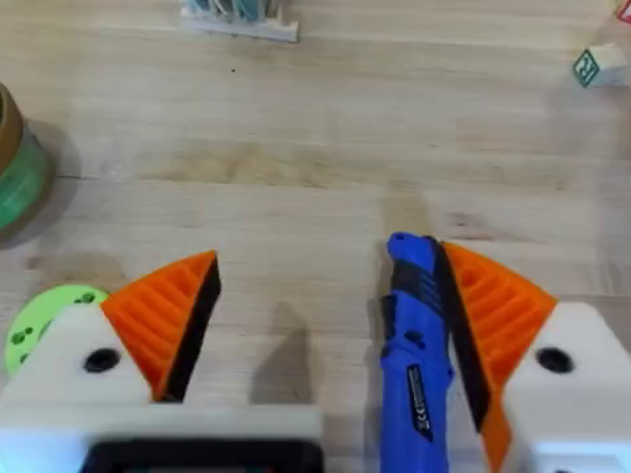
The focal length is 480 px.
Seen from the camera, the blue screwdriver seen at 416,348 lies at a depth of 35 centimeters.
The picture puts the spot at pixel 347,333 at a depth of 40 centimeters.
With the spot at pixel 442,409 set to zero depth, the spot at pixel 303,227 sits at 9 centimeters.
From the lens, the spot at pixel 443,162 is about 46 centimeters away.
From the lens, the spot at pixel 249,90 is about 48 centimeters away.
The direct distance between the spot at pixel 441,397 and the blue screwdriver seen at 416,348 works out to 4 centimeters.
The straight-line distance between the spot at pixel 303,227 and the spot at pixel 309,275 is 4 centimeters.
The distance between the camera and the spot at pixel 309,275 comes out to 41 centimeters.
